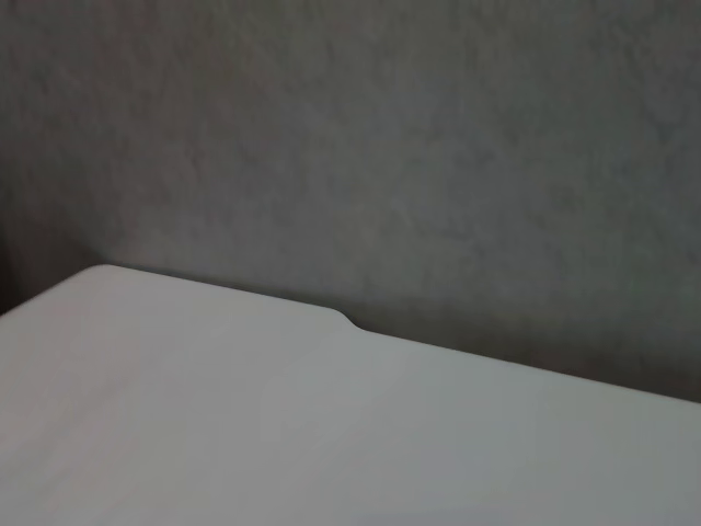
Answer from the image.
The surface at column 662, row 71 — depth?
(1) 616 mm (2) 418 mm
2
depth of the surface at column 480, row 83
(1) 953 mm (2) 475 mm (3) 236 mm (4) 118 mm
2
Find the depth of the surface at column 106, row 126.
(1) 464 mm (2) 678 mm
2
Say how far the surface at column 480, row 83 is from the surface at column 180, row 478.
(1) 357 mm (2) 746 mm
1
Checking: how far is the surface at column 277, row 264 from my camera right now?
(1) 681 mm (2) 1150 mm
1
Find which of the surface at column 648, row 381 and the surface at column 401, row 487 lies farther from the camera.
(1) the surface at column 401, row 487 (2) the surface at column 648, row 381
2
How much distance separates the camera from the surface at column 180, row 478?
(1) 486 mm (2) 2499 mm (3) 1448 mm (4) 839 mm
1
